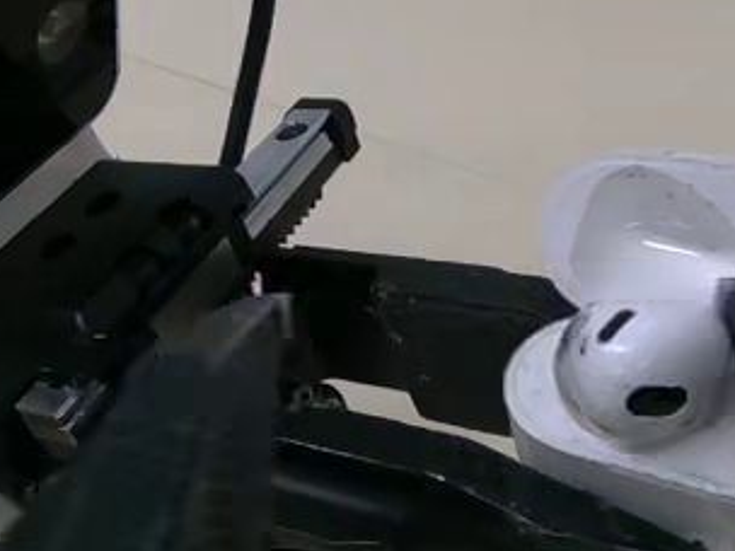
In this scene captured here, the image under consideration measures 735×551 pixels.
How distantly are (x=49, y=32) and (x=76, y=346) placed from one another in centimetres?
4.4

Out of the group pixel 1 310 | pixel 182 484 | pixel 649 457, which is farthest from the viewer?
pixel 1 310

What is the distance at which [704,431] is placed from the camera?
10.3cm

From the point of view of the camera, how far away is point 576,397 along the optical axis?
0.105m

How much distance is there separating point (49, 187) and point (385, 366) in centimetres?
6.4

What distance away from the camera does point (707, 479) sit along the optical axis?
0.327 feet

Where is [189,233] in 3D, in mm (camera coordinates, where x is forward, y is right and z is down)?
(152, -28, -7)

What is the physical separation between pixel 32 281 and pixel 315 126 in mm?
59

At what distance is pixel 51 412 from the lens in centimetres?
13.6

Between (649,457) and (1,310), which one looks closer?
(649,457)

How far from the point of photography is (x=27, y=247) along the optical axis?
151 mm

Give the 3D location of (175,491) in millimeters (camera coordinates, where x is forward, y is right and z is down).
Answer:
(68, -13, 15)

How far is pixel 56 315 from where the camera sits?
0.139m

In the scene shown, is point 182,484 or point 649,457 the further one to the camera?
point 649,457

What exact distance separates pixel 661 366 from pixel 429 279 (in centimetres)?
6.1

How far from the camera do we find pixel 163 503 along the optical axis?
6.7 cm

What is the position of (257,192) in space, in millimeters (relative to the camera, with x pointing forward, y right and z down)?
(164, -19, -15)

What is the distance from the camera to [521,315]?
0.144m

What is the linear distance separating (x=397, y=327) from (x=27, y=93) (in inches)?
2.69

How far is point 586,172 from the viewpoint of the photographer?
4.59 inches

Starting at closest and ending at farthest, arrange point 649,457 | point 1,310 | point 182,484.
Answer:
point 182,484 < point 649,457 < point 1,310

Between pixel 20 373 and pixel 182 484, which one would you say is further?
pixel 20 373
